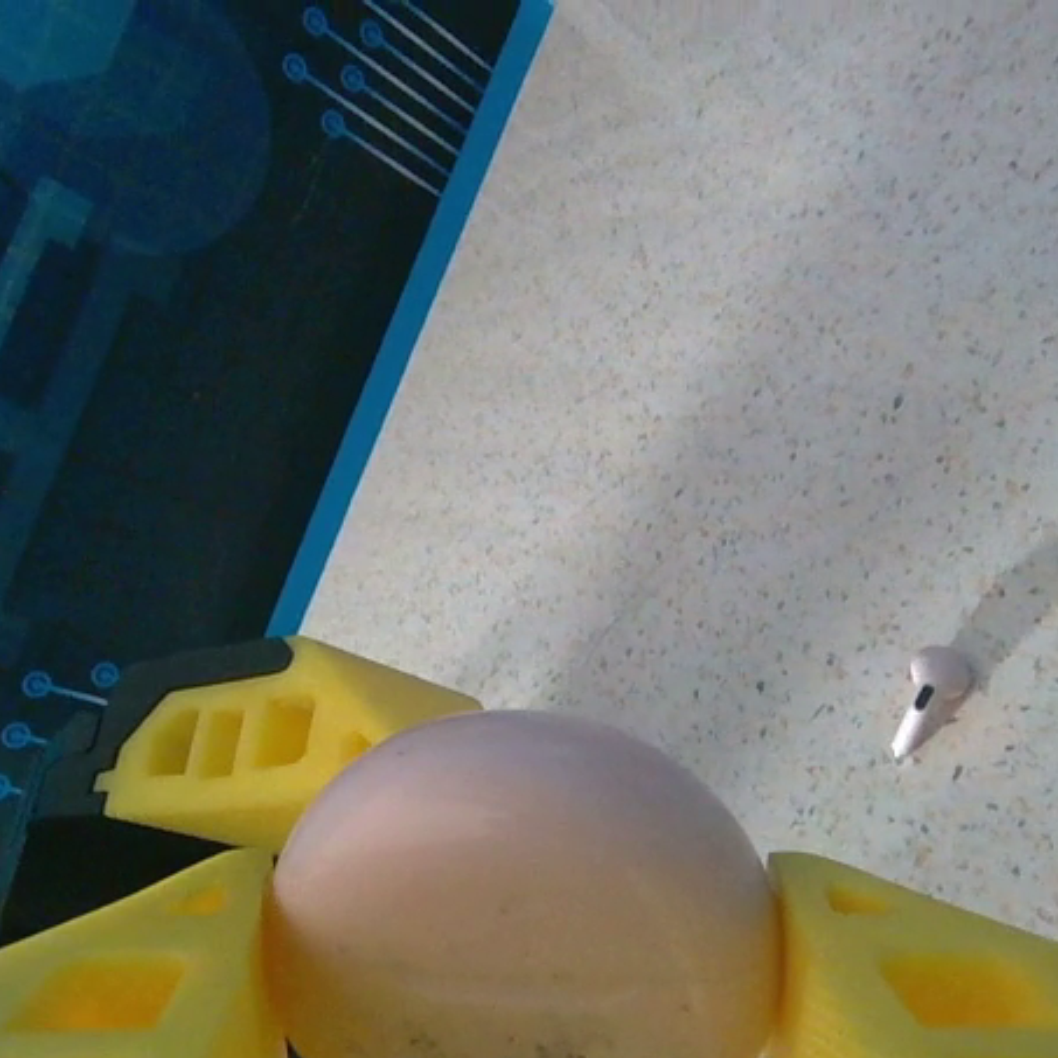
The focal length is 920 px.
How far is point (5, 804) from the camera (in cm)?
61.5
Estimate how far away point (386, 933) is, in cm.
7.7
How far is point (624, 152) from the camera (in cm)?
50.2
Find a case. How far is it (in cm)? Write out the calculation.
Location: (524, 876)
Opposite edges: (283, 915), (774, 915)
Size in pixels = 774 - 283 = 491 px
Real size ≈ 4.3 cm
Depth = focal length * real size / size in pixels = 920 * 4.3 / 491 = 8.1 cm
